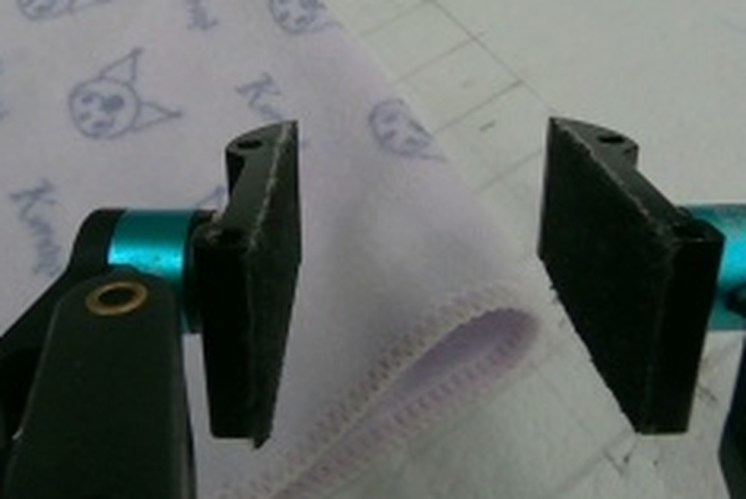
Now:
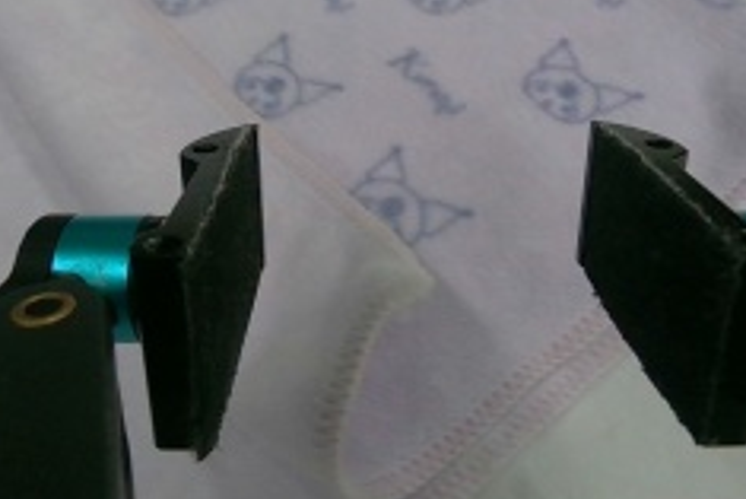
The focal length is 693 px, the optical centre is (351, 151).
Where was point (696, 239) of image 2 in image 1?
on the gripper
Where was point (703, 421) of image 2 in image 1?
on the gripper
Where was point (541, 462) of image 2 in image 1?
out of view
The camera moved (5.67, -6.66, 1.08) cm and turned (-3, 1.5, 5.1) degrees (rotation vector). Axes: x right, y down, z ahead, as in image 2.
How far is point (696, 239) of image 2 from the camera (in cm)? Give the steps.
Same point in image 1: it moves with the camera, so can't triangulate
Estimated depth ≈ 7.5 cm
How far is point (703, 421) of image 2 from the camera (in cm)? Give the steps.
Same point in image 1: it moves with the camera, so can't triangulate
Estimated depth ≈ 7.4 cm
